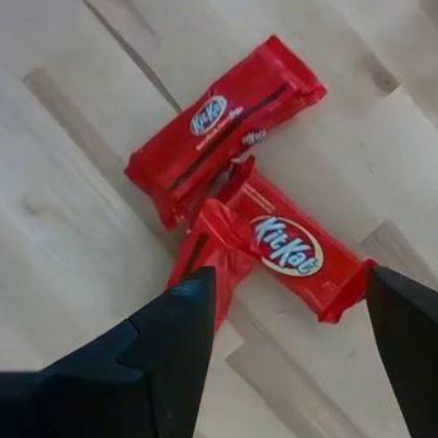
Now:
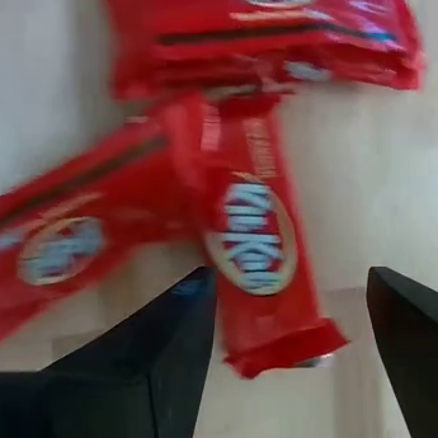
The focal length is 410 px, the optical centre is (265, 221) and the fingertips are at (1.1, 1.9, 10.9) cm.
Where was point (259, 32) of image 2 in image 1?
[215, 145]
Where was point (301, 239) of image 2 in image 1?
[316, 229]
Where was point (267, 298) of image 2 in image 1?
[318, 273]
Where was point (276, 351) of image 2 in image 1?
[342, 299]
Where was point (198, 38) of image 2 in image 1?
[190, 173]
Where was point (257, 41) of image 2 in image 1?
[217, 150]
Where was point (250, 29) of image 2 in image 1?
[209, 148]
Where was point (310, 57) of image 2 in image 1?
[249, 135]
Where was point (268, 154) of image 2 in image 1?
[264, 199]
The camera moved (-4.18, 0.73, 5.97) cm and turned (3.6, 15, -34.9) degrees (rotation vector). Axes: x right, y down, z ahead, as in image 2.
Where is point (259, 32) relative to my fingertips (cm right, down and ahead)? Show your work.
In image 1: (215, 145)
Lens distortion: small
Without the rotation = (215, 145) rotated by (-3.6, -15, 34.9) degrees = (157, 119)
Shift in x = 157 − 259 = -102 px
Pixels from centre = 157 − 265 = -108 px
Depth = (focal length × move right − pixels from centre × move ahead) / shift = (410 × (-4.18) − (-108) × 5.97) / (-102) = (-1713.8 − (-644.76)) / (-102) = -1069.04 / (-102) = 10.5 cm
Right of the camera = (x − centre x) × depth / focal length = (259 − 265) × 10.5 / 410 = -0.2 cm
Down from the camera = (y − centre y) × depth / focal length = (32 − 221) × 10.5 / 410 = -4.8 cm
From the fingertips = (right, down, depth) − fingertips = (-0.2, -4.8, 10.5) − (1.1, 1.9, 10.9) = (-1.3, -6.7, -0.4) cm
Between the fingers? no
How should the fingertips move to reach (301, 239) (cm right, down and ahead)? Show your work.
In image 1: (316, 229)
Lens distortion: small
Without the rotation = (316, 229) rotated by (-3.6, -15, 34.9) degrees = (193, 249)
Shift in x = 193 − 301 = -108 px
Pixels from centre = 193 − 265 = -72 px
Depth = (focal length × move right − pixels from centre × move ahead) / shift = (410 × (-4.18) − (-72) × 5.97) / (-108) = (-1713.8 − (-429.84)) / (-108) = -1283.96 / (-108) = 11.9 cm
Right of the camera = (x − centre x) × depth / focal length = (301 − 265) × 11.9 / 410 = 1.0 cm
Down from the camera = (y − centre y) × depth / focal length = (239 − 221) × 11.9 / 410 = 0.5 cm
From the fingertips = (right, down, depth) − fingertips = (1.0, 0.5, 11.9) − (1.1, 1.9, 10.9) = (-0.1, -1.4, 1.0) cm
Between the fingers? maybe
